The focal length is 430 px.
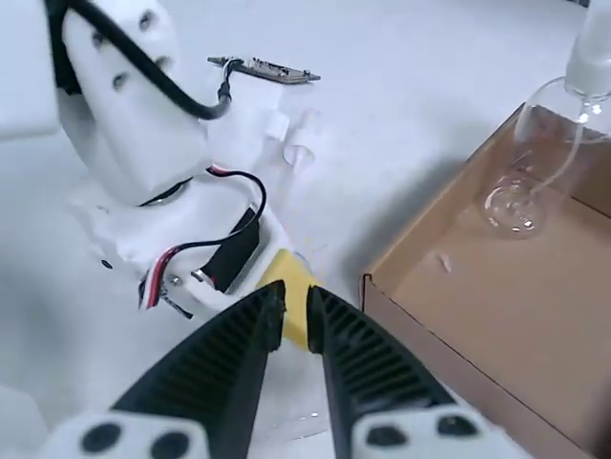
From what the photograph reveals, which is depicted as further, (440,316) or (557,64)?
(557,64)

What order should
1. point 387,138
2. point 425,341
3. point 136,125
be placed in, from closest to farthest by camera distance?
point 136,125 < point 425,341 < point 387,138

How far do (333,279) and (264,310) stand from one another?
14.4 centimetres

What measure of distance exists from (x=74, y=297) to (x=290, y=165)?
167 millimetres

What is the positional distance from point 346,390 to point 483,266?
199 mm

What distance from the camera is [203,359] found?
100 mm

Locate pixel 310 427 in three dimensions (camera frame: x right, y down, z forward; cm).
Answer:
(-0.2, 10.1, 22.1)

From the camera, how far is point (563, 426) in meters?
0.21

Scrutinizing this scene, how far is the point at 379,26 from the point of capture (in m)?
0.41

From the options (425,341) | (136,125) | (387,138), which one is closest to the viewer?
(136,125)

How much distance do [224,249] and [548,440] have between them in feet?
0.52

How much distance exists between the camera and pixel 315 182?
309 mm

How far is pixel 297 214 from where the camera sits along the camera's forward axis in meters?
0.29

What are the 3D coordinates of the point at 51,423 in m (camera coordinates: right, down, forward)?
(-0.141, 0.103, 0.230)

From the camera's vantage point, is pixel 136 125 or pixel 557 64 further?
pixel 557 64

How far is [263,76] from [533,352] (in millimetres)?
291

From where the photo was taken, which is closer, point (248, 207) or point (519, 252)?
point (248, 207)

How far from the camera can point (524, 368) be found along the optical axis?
0.746 feet

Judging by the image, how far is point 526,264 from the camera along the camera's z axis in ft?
0.85

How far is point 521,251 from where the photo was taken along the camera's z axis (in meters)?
0.27

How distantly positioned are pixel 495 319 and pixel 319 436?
0.12 m

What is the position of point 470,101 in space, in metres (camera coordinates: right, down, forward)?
(0.124, -0.102, 0.343)

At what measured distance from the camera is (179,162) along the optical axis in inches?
5.92
